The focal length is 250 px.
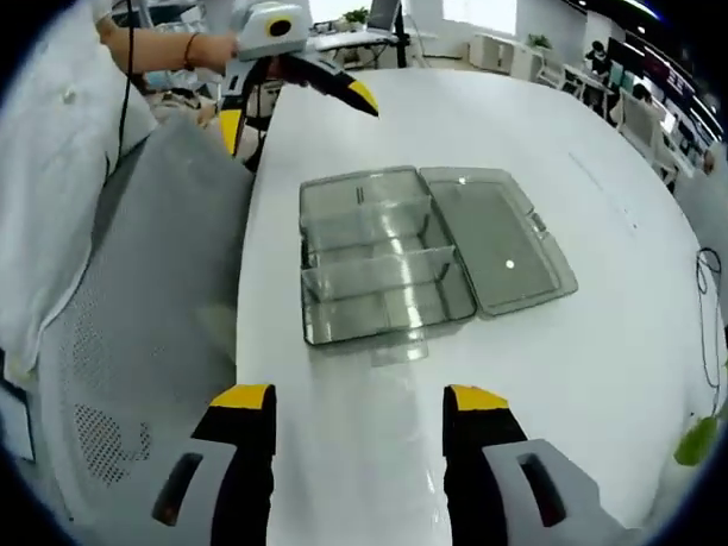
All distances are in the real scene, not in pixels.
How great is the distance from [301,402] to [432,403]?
0.099m

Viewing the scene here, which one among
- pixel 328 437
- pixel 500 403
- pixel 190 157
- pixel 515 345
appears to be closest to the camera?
pixel 500 403

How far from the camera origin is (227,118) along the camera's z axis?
0.543 ft

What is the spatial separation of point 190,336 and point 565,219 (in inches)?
17.32

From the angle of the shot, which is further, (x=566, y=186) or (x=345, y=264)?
(x=566, y=186)

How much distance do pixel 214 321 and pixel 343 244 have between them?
0.150 metres

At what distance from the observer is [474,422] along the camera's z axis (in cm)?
7.0

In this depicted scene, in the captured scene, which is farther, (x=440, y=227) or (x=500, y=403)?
(x=440, y=227)

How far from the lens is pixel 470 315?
15.0cm

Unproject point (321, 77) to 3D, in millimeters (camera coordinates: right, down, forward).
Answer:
(-46, -216, 213)

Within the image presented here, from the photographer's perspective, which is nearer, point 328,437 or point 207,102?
point 328,437

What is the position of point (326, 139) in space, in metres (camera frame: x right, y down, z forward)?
(-0.059, -0.213, 0.358)

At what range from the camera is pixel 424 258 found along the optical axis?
0.589 ft

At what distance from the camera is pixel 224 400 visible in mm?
80

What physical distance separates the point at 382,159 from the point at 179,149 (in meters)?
0.265

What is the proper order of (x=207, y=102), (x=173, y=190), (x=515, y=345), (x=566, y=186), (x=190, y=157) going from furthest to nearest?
(x=207, y=102)
(x=566, y=186)
(x=190, y=157)
(x=173, y=190)
(x=515, y=345)

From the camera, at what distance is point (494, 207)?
8.92 inches

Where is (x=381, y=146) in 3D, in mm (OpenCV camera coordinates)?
(26, -184, 333)

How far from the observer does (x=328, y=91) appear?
0.741ft

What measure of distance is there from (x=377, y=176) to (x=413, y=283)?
0.109 meters

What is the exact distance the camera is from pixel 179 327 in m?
0.176

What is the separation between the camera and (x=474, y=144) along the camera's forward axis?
32.8 centimetres

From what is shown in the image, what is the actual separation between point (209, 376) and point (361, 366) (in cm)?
13.6
